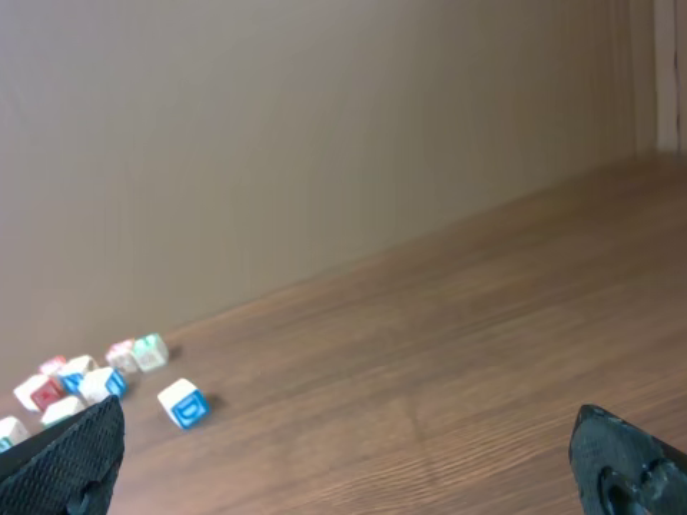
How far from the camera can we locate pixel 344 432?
368mm

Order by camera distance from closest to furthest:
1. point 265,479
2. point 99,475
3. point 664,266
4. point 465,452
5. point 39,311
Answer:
point 99,475
point 465,452
point 265,479
point 664,266
point 39,311

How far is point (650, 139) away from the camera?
0.676m

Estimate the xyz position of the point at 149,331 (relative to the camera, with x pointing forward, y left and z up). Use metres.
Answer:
(0.649, 0.270, -0.103)

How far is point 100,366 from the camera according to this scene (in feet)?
2.050

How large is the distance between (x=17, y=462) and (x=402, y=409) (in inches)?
12.98

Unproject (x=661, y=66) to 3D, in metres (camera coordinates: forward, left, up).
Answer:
(0.624, -0.436, 0.261)

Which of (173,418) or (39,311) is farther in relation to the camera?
(39,311)

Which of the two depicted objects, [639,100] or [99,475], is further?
[639,100]

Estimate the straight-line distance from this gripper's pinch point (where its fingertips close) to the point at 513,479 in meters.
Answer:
0.240

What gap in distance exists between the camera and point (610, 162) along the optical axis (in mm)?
679

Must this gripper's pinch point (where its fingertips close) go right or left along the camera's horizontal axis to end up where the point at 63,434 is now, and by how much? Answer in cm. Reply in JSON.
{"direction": "left", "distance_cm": 4.7}

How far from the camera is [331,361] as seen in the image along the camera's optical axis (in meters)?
0.462

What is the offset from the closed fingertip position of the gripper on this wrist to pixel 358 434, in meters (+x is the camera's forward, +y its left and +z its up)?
(0.266, -0.011, -0.103)

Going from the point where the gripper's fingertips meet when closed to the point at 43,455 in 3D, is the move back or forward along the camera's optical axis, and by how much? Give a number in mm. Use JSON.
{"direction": "back", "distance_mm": 24}

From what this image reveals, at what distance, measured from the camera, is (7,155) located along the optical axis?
1.765 feet

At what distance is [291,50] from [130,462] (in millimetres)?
470

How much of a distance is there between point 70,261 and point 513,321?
1.758 ft

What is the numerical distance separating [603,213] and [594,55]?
0.233 m

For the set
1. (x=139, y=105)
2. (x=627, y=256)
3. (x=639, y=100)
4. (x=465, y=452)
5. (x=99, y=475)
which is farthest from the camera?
(x=639, y=100)

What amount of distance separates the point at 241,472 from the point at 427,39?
0.522m

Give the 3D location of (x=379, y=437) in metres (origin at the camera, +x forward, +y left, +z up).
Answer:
(0.353, -0.028, -0.137)

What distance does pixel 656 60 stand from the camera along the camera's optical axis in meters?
0.631

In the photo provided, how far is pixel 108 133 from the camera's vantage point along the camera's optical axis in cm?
54.8

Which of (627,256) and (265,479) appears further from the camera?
(627,256)

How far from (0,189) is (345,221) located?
0.421 meters

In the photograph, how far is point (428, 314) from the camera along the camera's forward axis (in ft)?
1.576
